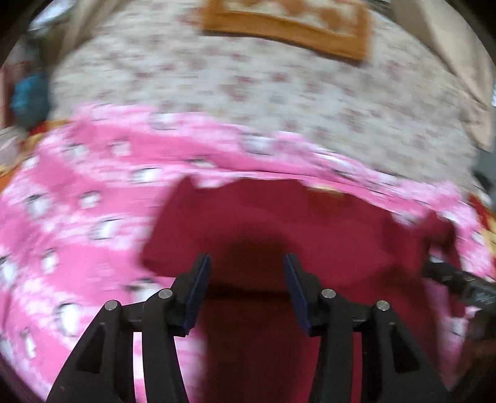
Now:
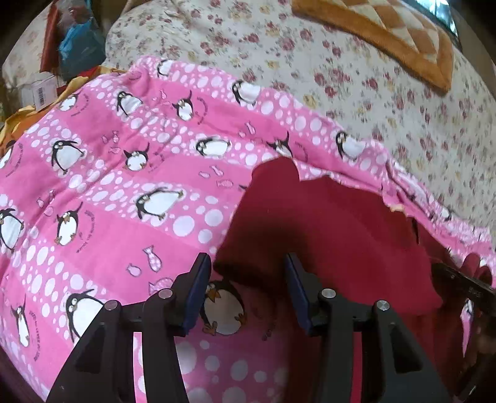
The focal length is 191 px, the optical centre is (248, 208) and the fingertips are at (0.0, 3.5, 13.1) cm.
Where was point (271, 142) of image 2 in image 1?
[193, 159]
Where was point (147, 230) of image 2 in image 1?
[102, 251]
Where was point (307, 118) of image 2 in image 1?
[219, 129]
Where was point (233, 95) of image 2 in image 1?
[156, 126]
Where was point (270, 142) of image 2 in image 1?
[192, 159]
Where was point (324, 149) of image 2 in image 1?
[238, 153]
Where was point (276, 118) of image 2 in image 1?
[194, 137]
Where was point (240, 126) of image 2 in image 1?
[166, 151]
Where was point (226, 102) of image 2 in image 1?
[151, 133]
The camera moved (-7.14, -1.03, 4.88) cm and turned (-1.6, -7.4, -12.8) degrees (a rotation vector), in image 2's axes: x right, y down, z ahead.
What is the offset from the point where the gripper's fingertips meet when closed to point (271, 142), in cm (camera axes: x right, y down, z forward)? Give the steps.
Same point in image 1: (193, 159)
Lens distortion: too large to triangulate
Estimated depth ≈ 30.4 cm
Right of the camera ≈ 3.9 cm
Down from the camera ≈ -10.9 cm
From the fingertips = (right, down, depth) - fingertips = (3.9, -10.9, 30.4) - (0.0, 3.5, 13.1) = (3.9, -14.4, 17.3) cm
Would the fingertips close on that exact spot? no
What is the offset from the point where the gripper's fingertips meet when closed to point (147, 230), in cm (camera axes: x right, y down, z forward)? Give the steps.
Same point in image 1: (102, 251)
Lens distortion: too large to triangulate
Estimated depth ≈ 15.8 cm
Right of the camera ≈ -9.3 cm
Down from the camera ≈ 2.1 cm
From the fingertips = (right, down, depth) - fingertips = (-9.3, 2.1, 15.8) - (0.0, 3.5, 13.1) = (-9.3, -1.4, 2.7) cm
Would the fingertips close on that exact spot? no
